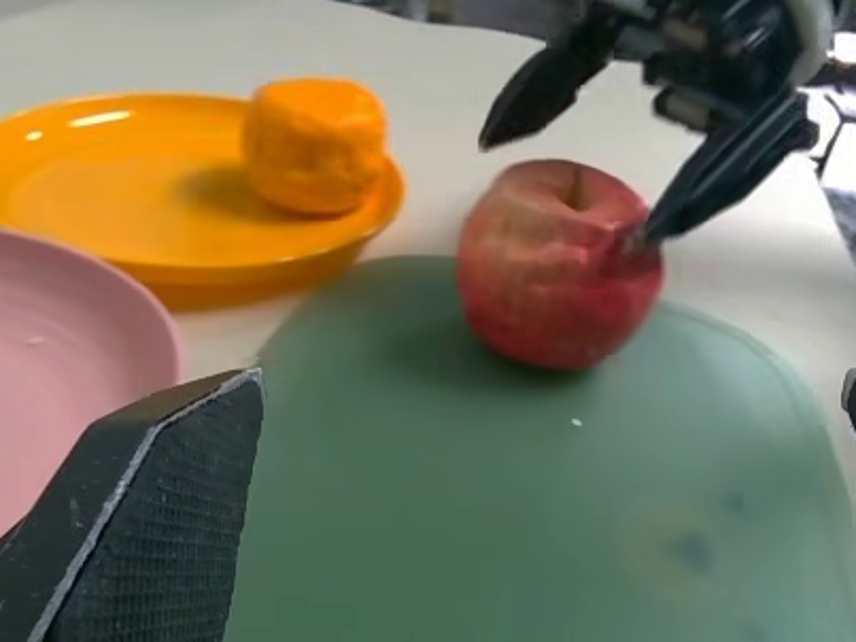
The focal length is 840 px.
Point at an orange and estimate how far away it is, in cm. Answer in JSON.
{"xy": [315, 132], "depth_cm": 36.6}
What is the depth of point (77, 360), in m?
0.273
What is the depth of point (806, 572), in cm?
24.8
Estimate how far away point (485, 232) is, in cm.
29.0
